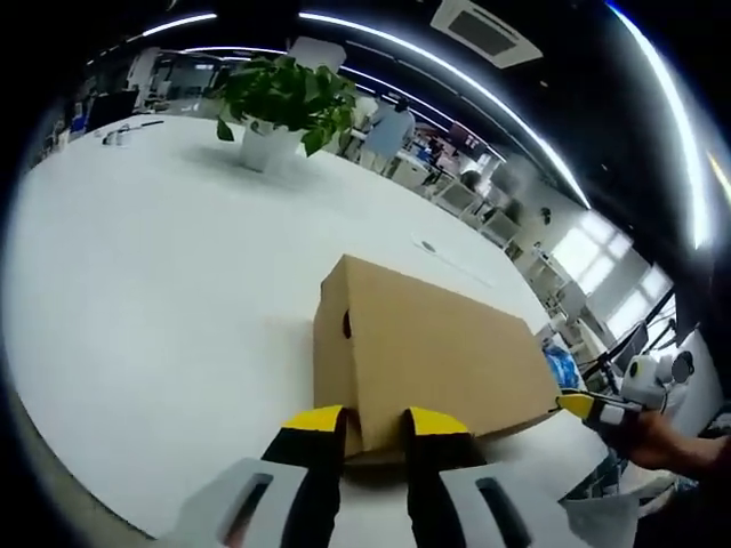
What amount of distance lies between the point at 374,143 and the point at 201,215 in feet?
8.498

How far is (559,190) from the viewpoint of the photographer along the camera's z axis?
12.433 feet

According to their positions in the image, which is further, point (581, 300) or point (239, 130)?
point (581, 300)

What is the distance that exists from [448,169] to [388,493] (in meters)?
3.371

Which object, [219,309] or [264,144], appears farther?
[264,144]

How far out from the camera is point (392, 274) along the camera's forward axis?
192 millimetres

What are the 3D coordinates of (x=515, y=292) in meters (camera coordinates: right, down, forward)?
(0.490, -0.015, 0.744)

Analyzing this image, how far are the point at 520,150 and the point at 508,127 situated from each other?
82.1 cm

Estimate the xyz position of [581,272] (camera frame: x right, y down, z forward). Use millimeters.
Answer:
(3792, -459, 3207)

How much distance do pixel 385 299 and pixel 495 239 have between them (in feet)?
10.262

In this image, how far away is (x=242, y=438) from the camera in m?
0.139

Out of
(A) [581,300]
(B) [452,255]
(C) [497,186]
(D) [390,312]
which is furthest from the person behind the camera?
(C) [497,186]

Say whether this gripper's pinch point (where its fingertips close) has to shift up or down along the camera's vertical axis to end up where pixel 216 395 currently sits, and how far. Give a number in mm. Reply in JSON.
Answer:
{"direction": "down", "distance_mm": 29}

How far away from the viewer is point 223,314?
0.204m

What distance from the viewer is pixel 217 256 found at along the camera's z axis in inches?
9.75

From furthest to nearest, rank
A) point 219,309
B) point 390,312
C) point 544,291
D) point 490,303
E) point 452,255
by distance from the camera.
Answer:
point 544,291, point 452,255, point 490,303, point 219,309, point 390,312

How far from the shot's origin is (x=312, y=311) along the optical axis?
268 mm

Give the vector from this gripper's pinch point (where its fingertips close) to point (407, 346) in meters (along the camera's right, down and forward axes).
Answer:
(0.022, -0.019, 0.025)

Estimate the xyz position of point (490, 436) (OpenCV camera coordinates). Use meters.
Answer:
(0.093, 0.113, 0.155)

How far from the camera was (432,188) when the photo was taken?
2667 millimetres

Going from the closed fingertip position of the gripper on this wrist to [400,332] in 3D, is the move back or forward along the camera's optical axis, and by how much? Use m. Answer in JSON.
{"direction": "forward", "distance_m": 0.030}

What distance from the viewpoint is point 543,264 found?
3.548 m

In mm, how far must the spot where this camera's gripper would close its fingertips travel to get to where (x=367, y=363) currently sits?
15

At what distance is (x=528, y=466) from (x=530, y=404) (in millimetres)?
178

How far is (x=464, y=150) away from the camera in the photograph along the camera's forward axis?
258.0 centimetres

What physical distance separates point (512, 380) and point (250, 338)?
9.56 inches

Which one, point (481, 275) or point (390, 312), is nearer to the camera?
point (390, 312)
